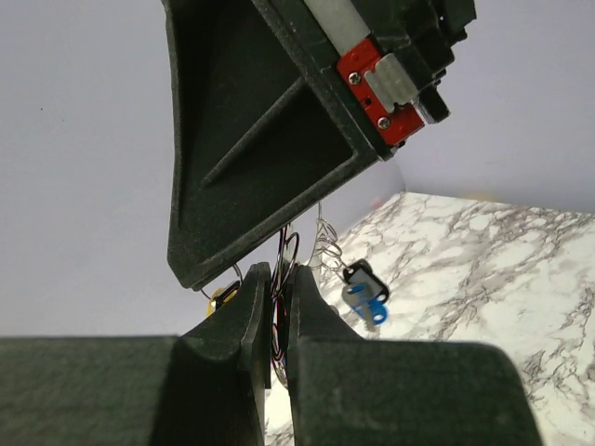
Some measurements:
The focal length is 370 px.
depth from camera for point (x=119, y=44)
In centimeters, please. 58.6 centimeters
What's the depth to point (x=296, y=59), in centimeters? 7.7 centimeters
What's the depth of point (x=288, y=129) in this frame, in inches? 3.7 inches
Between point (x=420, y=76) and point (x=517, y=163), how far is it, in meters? 0.733 meters
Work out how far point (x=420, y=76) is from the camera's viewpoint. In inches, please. 2.6 inches
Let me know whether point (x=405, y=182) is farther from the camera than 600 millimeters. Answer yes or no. yes
